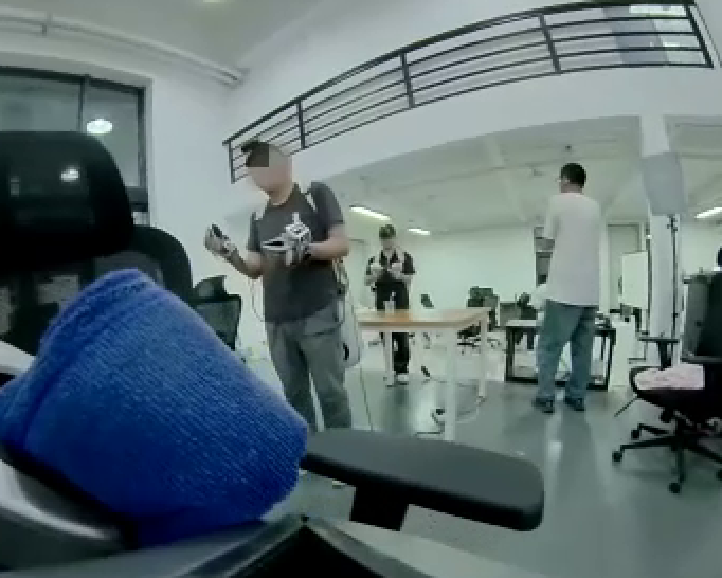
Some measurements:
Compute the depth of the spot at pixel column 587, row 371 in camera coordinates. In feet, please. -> 7.1 ft.
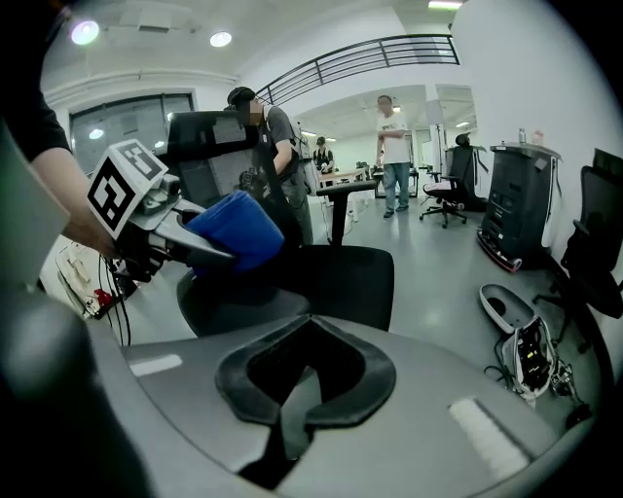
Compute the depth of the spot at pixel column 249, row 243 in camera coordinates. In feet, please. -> 0.5 ft.
